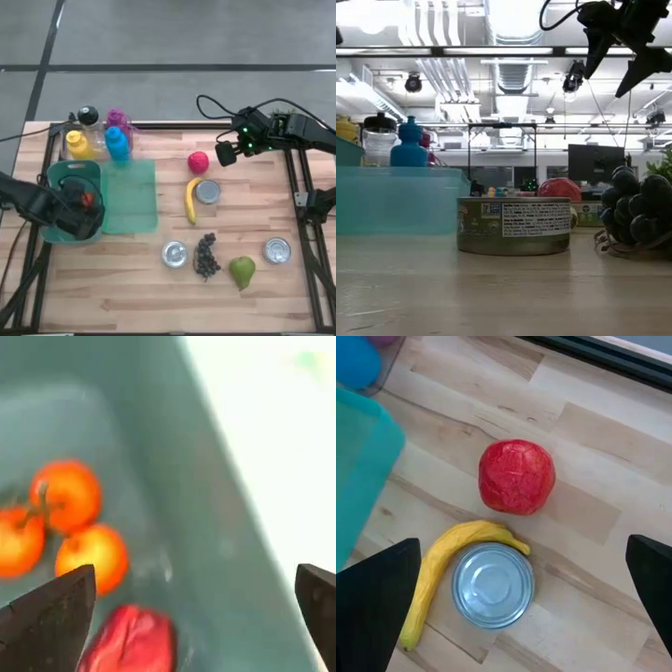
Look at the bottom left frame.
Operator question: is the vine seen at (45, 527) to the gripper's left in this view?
yep
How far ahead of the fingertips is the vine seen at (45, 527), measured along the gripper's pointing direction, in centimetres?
approx. 10.5 centimetres
